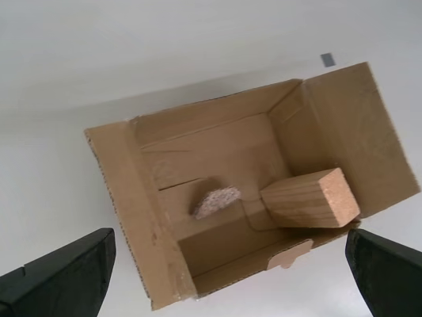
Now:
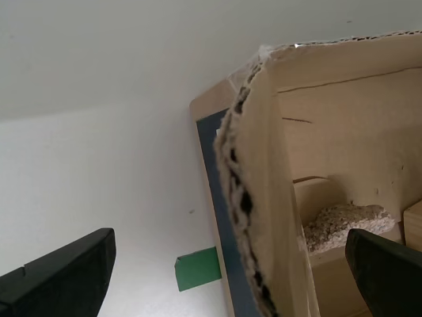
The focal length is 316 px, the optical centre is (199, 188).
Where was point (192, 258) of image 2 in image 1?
hidden
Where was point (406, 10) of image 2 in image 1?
[237, 90]
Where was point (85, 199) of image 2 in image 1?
[76, 202]
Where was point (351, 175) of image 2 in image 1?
[222, 175]
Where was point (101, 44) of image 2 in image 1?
[78, 130]
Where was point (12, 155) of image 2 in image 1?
[40, 185]
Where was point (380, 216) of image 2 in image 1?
[228, 188]
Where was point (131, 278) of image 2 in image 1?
hidden
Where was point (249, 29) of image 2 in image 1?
[151, 112]
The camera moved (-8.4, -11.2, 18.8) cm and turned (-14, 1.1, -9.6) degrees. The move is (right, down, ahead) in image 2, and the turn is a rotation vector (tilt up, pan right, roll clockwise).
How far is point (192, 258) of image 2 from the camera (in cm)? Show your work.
Same point in image 1: hidden, so can't triangulate
Depth: about 22.4 cm
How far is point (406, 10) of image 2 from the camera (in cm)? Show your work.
Same point in image 1: (237, 90)
Lens distortion: small
Without the rotation = (237, 90) rotated by (14, -1.1, 9.6) degrees = (259, 6)
Shift in x = 259 - 406 = -147 px
Pixels from centre = 259 - 199 = 60 px
Depth = (focal length * move right - pixels from centre * move ahead) / shift = (316 * (-8.4) - 60 * 18.8) / (-147) = (-2654.4 - 1128) / (-147) = -3782.4 / (-147) = 25.7 cm
